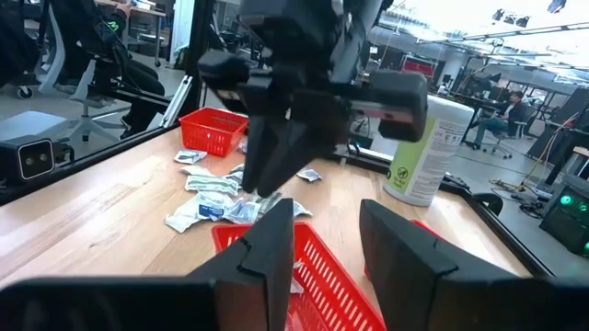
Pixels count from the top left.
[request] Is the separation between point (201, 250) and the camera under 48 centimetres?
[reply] yes
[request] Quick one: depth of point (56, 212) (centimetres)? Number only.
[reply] 31.8
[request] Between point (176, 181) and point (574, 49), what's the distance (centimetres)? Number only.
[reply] 517.4
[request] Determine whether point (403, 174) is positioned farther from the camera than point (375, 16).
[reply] yes
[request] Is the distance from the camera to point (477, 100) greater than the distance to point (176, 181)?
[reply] yes
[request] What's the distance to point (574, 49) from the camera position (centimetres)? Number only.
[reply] 372.0
